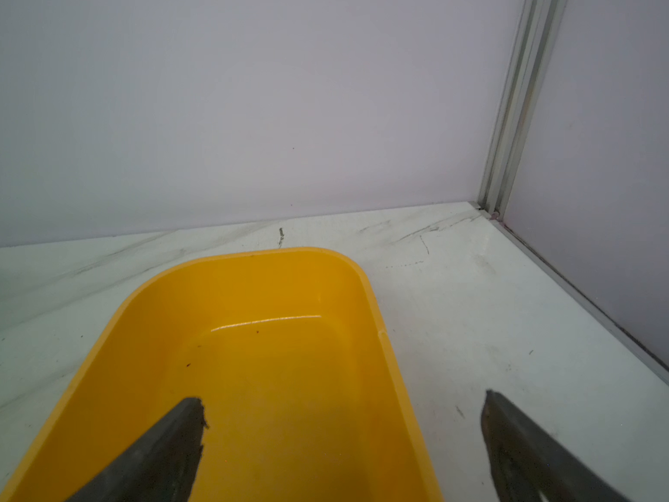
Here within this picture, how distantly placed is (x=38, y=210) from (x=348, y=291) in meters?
0.441

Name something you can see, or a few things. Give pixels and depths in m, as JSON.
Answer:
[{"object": "yellow tub", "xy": [377, 315], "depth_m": 0.176}]

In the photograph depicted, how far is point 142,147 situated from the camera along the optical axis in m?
0.367

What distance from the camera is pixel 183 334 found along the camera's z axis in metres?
0.235

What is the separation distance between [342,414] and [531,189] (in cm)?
37.4

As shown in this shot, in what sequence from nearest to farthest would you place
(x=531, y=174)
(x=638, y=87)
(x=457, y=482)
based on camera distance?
(x=457, y=482), (x=638, y=87), (x=531, y=174)

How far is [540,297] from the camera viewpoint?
0.276m

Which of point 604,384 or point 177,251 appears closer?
point 604,384

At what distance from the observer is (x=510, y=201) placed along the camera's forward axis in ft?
1.412

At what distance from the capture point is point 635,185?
0.886 feet

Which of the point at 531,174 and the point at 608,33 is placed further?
the point at 531,174

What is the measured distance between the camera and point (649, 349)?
276 millimetres

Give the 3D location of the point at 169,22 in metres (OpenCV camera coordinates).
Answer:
(-0.176, -0.229, 0.307)

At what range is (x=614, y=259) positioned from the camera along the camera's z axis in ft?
0.972

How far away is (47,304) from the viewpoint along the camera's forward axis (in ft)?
0.948

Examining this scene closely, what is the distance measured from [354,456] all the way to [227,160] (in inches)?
13.76

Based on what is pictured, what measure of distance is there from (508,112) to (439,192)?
13.3 centimetres

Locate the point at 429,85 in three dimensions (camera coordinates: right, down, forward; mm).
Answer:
(126, -204, 376)
